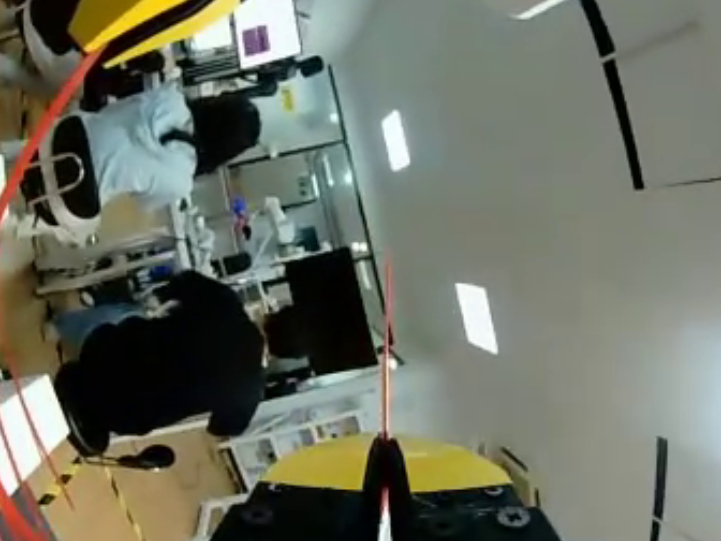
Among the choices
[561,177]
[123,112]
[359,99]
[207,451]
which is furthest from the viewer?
[359,99]

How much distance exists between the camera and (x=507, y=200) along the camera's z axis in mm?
2884

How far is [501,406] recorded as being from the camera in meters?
3.723

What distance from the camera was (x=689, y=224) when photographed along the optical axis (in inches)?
56.73

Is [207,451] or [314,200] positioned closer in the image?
[207,451]

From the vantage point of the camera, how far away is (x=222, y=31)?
2163 mm

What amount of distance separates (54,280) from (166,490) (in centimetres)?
150.6

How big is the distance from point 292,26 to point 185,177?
1.305 metres

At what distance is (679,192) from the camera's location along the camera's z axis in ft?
4.775

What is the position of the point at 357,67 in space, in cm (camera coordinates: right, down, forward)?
(-6.5, -261.7, 545.1)

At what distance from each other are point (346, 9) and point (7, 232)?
13.686ft

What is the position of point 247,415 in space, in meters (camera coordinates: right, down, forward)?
(-0.394, 0.505, 1.487)

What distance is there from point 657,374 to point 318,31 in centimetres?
474.1

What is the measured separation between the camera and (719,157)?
3.949 feet

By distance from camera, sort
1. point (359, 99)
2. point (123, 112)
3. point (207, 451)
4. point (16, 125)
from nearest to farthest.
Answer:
point (123, 112) → point (16, 125) → point (207, 451) → point (359, 99)

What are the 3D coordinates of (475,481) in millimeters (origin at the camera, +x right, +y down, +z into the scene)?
(22, 42, 81)

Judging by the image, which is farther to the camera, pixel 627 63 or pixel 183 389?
pixel 627 63

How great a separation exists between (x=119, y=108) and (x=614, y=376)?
255.9cm

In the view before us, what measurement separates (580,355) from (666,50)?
176.8cm

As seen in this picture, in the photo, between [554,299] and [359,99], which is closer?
[554,299]

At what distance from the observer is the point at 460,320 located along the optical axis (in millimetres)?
4253

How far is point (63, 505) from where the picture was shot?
1325 millimetres

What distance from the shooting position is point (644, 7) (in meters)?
1.296
